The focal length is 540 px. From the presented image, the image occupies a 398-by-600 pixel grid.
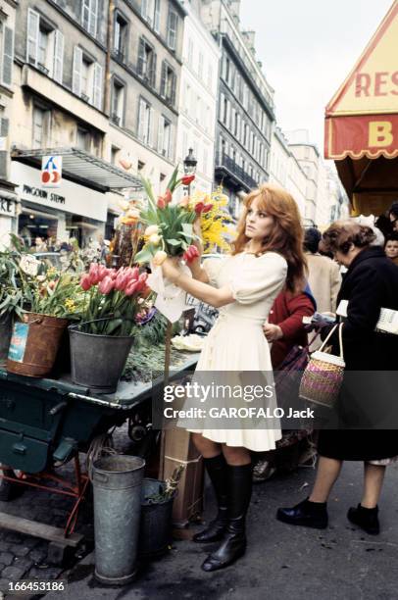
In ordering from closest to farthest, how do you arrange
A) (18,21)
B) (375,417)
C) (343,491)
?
(375,417) → (343,491) → (18,21)

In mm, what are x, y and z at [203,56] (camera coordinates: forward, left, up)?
(31219, -255, 14109)

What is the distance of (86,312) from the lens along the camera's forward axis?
2.67 metres

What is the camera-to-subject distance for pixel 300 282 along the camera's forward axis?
2.97 m

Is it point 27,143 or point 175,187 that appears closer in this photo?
point 175,187

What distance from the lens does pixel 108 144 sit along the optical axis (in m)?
20.8

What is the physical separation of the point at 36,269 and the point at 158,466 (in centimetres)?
159

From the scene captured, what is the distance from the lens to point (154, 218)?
7.79 ft

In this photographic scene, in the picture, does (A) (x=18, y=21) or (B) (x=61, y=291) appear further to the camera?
(A) (x=18, y=21)

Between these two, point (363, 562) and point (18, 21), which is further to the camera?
point (18, 21)

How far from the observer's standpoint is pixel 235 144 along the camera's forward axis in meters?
40.1

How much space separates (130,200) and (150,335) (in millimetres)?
1627

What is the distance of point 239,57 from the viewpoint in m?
38.2

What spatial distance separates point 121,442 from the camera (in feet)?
15.9

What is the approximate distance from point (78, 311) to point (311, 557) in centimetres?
186

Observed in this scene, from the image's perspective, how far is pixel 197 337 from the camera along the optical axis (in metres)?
4.39

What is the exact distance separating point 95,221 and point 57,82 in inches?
202

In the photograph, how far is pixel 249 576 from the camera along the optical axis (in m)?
2.74

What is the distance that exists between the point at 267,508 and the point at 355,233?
1.92 metres

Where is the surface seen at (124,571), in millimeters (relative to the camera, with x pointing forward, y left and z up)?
(2643, 368, -1329)

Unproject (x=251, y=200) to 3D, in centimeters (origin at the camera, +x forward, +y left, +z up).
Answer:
(276, -27, 51)

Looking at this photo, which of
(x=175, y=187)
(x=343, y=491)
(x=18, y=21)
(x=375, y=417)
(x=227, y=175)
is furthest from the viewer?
(x=227, y=175)

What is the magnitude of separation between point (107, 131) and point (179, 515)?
19392mm
